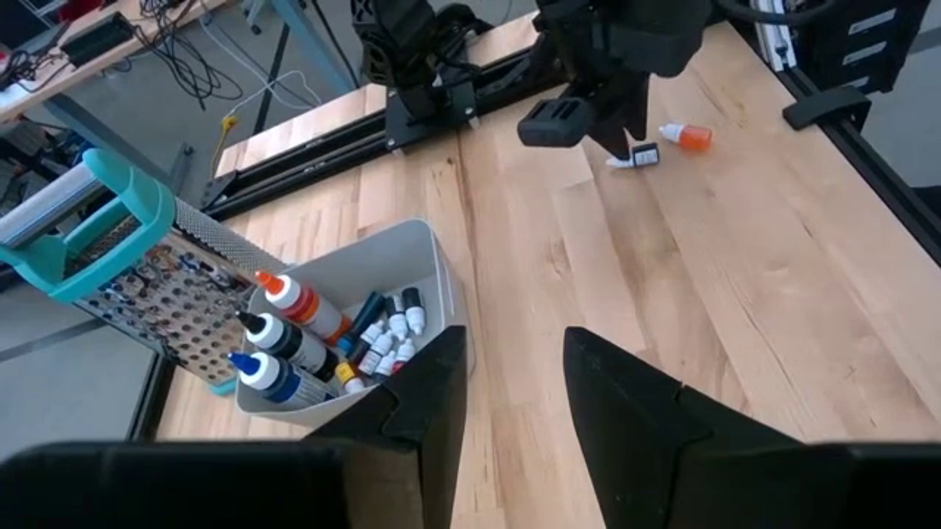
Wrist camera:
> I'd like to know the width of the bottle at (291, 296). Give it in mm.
32
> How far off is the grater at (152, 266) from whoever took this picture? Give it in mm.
401
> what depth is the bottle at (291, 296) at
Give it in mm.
420
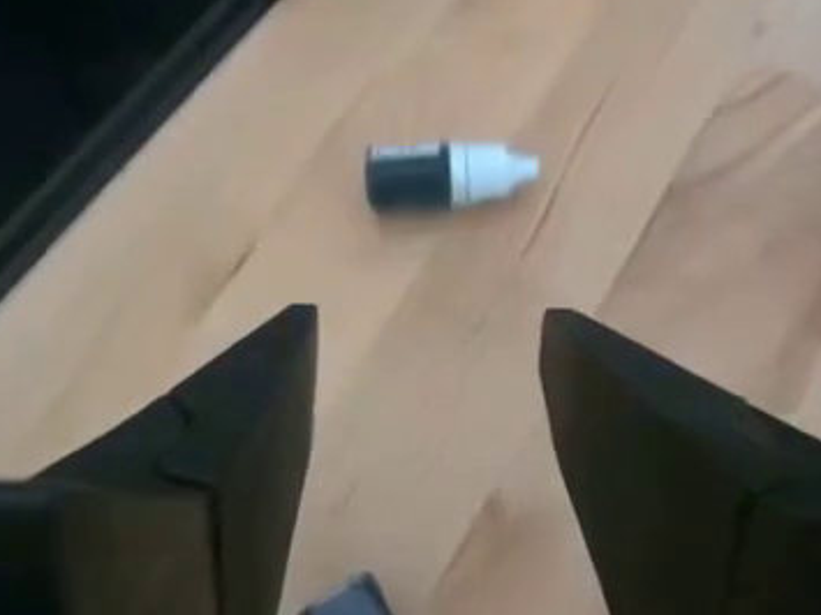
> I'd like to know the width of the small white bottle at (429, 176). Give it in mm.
18
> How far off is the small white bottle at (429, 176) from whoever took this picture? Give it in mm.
209
